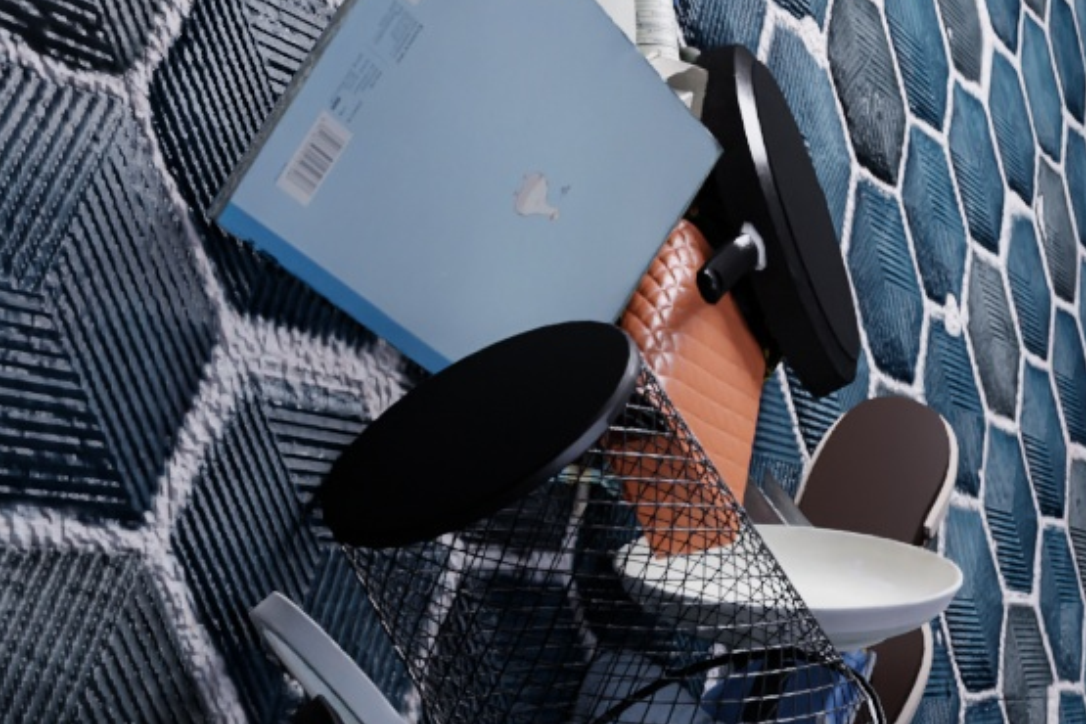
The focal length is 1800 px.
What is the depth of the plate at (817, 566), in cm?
94.7
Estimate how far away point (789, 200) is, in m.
1.030
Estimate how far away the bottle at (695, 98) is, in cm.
109.5
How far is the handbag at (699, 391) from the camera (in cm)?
96.8
